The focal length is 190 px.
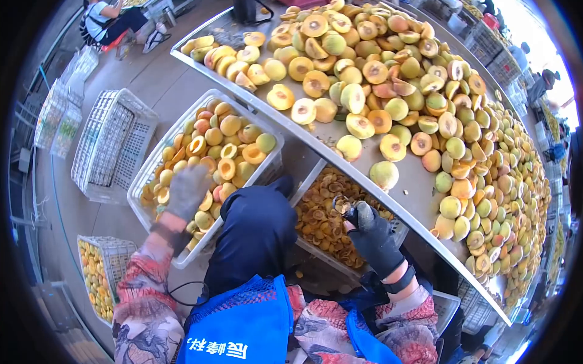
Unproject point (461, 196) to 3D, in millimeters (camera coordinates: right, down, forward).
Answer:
(428, 42, 331)

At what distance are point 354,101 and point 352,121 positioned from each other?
0.04 meters

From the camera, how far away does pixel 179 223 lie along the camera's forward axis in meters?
0.29

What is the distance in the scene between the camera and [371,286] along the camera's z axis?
294 mm

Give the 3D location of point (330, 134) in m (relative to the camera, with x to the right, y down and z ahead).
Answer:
(0.087, -0.108, 0.409)

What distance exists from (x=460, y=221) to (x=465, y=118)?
0.28m

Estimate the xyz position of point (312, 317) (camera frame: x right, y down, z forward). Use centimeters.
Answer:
(2.9, 19.5, 21.8)

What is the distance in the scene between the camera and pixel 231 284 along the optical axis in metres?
0.31

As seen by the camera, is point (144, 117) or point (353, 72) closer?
point (353, 72)

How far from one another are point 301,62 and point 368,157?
283 mm

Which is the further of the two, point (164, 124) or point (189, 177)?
point (164, 124)

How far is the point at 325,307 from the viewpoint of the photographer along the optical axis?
26.2 cm

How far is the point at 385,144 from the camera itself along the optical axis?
14.53 inches

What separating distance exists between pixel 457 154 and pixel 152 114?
4.123 feet

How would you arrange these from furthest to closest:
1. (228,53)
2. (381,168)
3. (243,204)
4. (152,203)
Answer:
(152,203) → (228,53) → (381,168) → (243,204)

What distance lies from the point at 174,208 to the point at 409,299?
0.46m

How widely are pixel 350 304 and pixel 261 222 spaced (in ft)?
0.79

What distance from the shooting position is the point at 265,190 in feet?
1.10

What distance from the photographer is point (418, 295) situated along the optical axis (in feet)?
0.79

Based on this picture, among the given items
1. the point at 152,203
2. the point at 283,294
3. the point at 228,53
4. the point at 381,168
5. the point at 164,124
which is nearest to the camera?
the point at 283,294

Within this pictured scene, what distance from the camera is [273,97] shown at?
38.3cm

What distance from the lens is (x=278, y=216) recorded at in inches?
12.58
